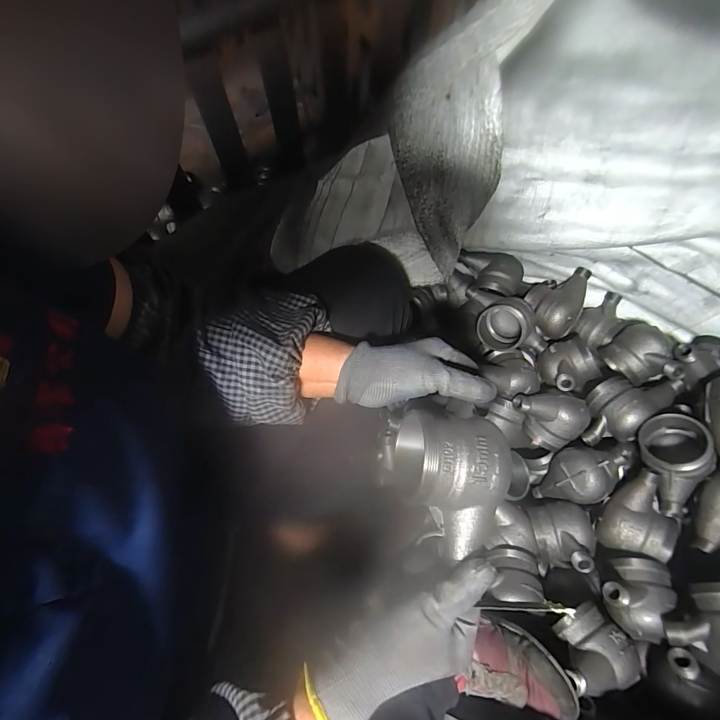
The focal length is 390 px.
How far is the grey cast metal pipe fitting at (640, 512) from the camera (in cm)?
54.5
